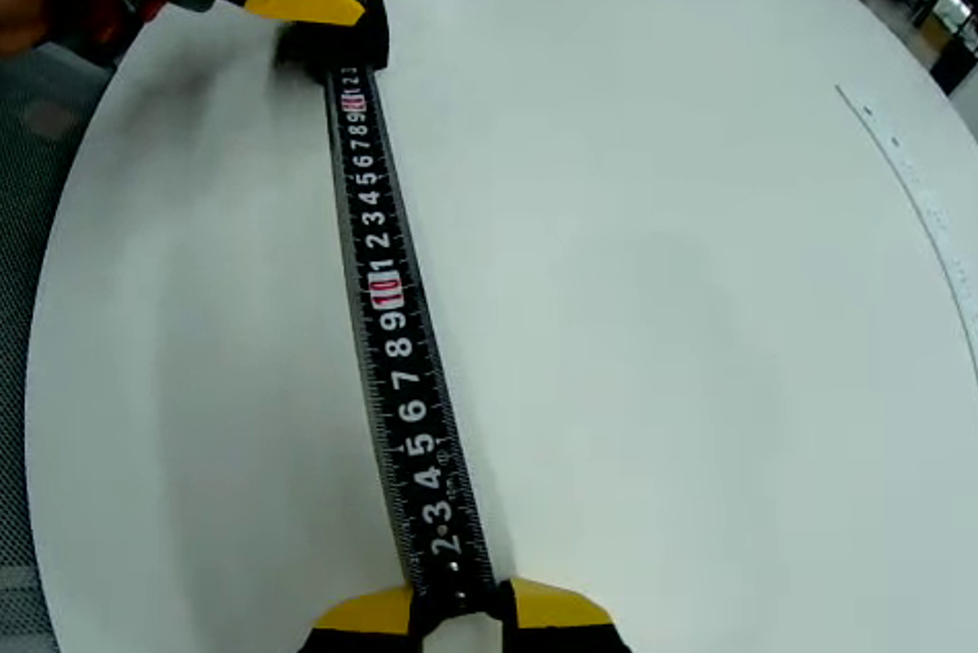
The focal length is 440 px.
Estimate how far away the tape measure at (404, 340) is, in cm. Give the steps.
True size ≈ 2.2 cm
Edge pixels: (358, 352), (433, 334)
Apparent size = √((433 − 358)² + (352 − 334)²) = 77 px
Depth = focal length × true size ÷ apparent size = 440 × 2.2 ÷ 77 = 12.6 cm
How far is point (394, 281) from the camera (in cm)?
12.8
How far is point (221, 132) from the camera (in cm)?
17.1
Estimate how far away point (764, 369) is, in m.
0.139
